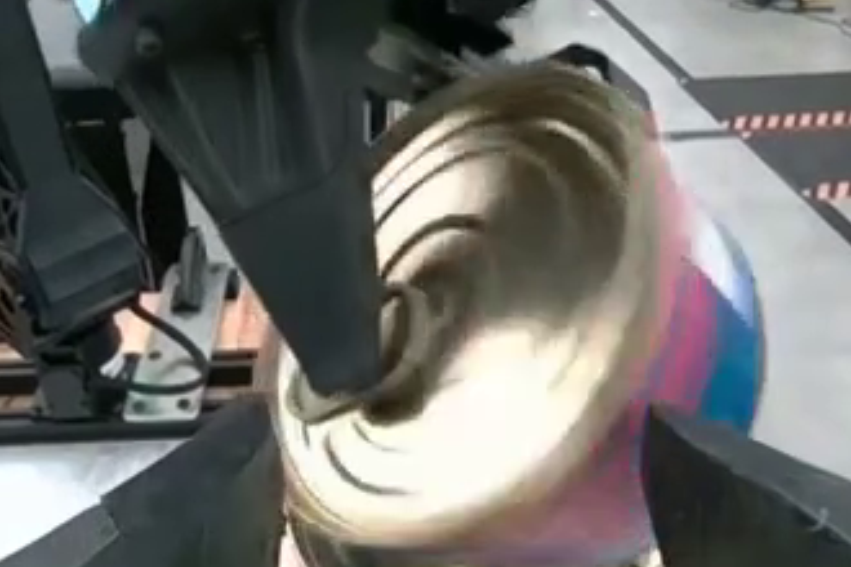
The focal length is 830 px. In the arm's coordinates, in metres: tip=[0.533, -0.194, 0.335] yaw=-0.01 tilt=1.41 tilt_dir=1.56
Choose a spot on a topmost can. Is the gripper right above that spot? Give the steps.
Topmost can: pixel (524, 349)
Going straight down, the gripper lands at: (467, 503)
Offset right in the image ≈ 0.009 m
Offset up in the image ≈ 0.020 m
Image right, in the arm's axes = (cos(yaw), sin(yaw)) = (cos(-0.01), sin(-0.01)) = (1.000, -0.010)
Image up, in the arm's axes = (-sin(yaw), cos(yaw)) = (0.010, 1.000)
Move = offset right × image right + offset up × image up = 0.009 × (1.000, -0.010) + 0.020 × (0.010, 1.000) = (0.009, 0.020) m
New position = tip + move = (0.533, -0.194) + (0.009, 0.020) = (0.542, -0.174) m
Distance to move = √(0.009² + 0.020²) = 0.022 m
Lined up (within 0.02 m)? 0.022 ≥ 0.02, so no
